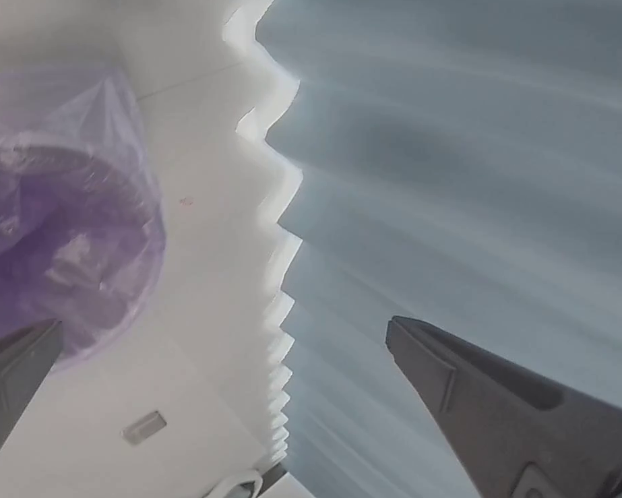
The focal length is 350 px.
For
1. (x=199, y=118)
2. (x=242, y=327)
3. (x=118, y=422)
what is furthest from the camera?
(x=242, y=327)

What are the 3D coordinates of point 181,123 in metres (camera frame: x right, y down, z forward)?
(-0.213, -0.206, 0.531)

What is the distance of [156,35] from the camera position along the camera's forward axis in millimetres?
422

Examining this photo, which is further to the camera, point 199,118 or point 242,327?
point 242,327

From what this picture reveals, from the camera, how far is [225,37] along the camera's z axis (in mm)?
515

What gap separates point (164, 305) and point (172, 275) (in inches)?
2.87

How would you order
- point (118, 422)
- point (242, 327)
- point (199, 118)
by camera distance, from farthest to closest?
point (242, 327) > point (118, 422) > point (199, 118)

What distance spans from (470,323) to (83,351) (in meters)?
0.577

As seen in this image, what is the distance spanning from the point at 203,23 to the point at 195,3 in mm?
36

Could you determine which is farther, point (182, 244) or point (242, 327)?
point (242, 327)

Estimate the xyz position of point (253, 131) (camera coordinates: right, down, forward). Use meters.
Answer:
(-0.111, -0.232, 0.666)

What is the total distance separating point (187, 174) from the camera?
23.19 inches

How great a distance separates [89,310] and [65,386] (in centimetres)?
43.0

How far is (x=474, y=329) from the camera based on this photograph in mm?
607

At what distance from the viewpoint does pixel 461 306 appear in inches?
24.13

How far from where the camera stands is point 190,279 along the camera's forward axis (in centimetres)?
71.1

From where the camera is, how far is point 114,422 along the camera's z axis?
74.3 centimetres

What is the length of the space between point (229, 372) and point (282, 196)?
54.5 cm

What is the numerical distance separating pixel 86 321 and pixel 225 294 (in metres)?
0.519

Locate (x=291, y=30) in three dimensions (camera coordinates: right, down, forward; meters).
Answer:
(-0.017, -0.340, 0.484)

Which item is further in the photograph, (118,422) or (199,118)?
(118,422)

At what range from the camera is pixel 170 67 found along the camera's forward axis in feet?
1.531

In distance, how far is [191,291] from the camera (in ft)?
2.398
